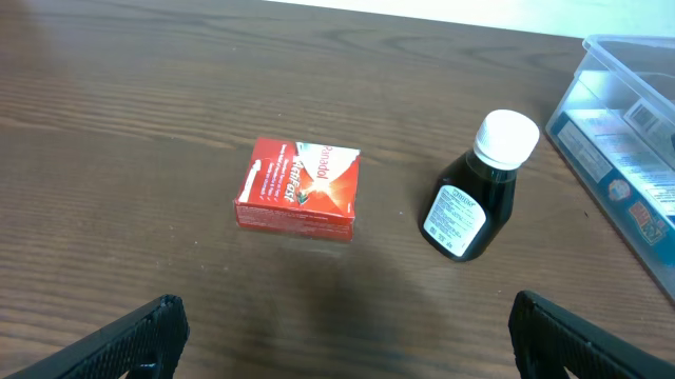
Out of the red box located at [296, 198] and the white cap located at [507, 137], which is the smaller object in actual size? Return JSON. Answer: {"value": "white cap"}
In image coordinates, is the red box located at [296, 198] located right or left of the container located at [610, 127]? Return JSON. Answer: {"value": "left"}
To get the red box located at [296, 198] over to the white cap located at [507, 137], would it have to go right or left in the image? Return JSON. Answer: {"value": "right"}
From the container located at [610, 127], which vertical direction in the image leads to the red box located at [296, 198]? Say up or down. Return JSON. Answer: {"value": "down"}
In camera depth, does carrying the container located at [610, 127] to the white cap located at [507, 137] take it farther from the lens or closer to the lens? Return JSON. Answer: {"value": "closer"}
